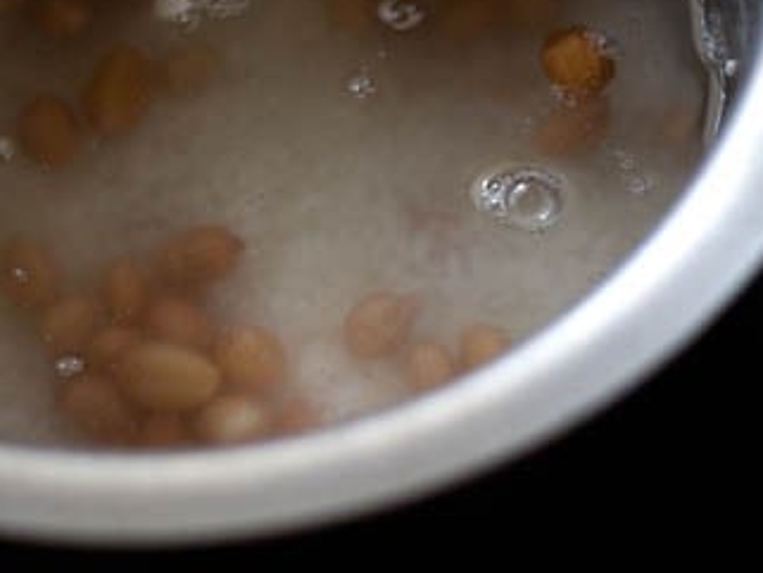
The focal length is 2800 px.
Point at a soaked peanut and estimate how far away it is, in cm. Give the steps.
Location: (167, 376)
Edges: (112, 369), (219, 386)
Apparent span = √((219 - 112)² + (386 - 369)²) = 108 px
True span ≈ 1.5 cm
Distance = focal length × true span / apparent span = 2800 × 1.5 / 108 = 38.9 cm
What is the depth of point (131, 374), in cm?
38.4
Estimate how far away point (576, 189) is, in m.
0.398
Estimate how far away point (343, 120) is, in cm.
41.3
